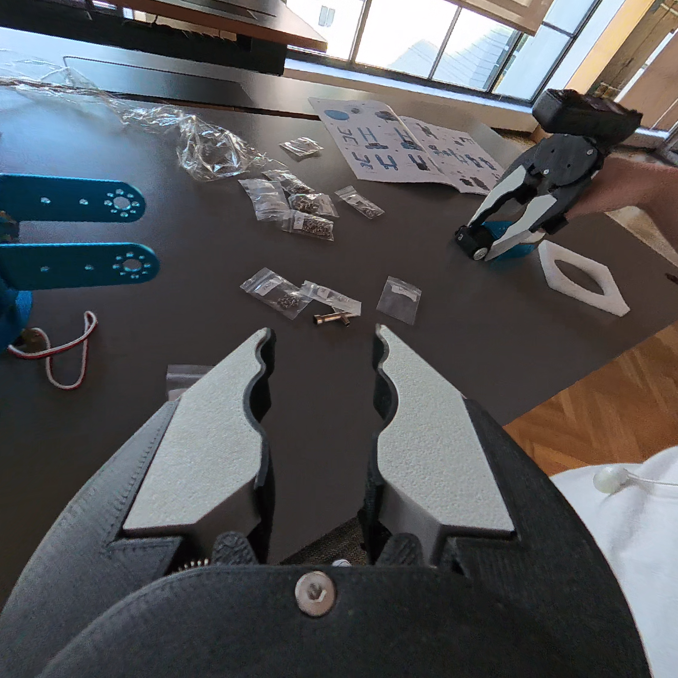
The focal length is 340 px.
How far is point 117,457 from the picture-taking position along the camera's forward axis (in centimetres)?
7.3

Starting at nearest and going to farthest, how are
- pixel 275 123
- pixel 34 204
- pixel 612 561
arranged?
pixel 34 204 → pixel 612 561 → pixel 275 123

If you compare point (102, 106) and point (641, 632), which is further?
point (102, 106)

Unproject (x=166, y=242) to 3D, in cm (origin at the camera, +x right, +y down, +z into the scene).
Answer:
(-16.4, -8.9, 31.6)

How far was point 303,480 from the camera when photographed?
21.8cm

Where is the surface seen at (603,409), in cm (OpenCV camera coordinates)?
(158.0, 44.2, 206.4)

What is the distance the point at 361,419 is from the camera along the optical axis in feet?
0.858

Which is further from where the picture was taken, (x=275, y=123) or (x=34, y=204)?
(x=275, y=123)

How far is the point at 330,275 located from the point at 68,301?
0.228m

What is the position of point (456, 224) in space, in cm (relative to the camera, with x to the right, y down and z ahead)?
(17.7, -17.1, 53.3)

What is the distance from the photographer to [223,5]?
1197mm

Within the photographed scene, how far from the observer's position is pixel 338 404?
264 millimetres

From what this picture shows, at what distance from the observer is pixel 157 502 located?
6.4 cm

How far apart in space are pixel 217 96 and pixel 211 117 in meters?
0.086

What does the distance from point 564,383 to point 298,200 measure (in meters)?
0.372

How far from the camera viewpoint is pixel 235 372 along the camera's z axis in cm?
10.3

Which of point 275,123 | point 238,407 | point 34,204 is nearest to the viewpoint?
point 238,407

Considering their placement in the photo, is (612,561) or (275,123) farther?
(275,123)

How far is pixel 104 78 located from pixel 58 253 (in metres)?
0.495

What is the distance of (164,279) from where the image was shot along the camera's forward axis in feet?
0.943

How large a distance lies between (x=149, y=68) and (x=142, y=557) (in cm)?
71.4

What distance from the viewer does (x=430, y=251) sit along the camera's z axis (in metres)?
0.459

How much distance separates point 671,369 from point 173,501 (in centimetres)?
359.0
